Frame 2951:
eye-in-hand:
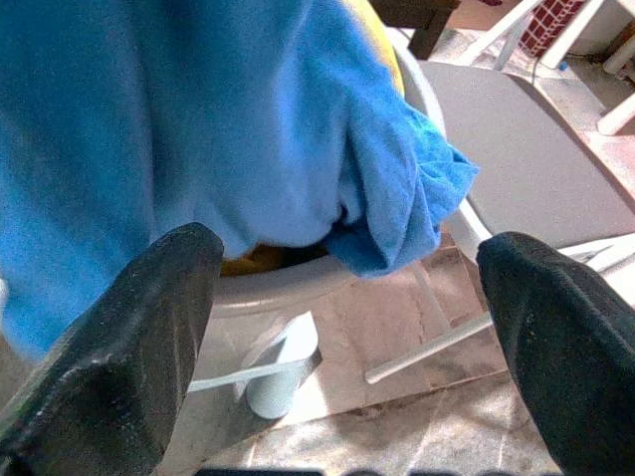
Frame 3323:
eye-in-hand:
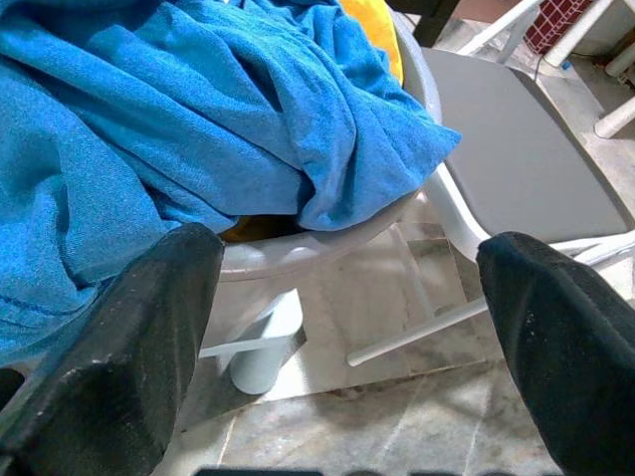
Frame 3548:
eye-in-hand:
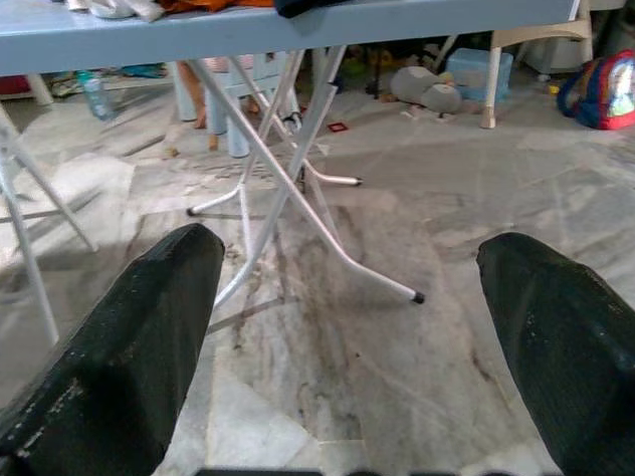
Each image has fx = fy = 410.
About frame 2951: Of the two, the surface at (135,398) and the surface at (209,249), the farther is the surface at (209,249).
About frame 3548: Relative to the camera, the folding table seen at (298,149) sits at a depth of 0.836 metres.
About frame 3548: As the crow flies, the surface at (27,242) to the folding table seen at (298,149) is 0.651 metres.
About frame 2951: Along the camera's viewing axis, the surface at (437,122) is 0.286 metres out.
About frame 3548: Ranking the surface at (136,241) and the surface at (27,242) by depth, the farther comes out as the surface at (136,241).
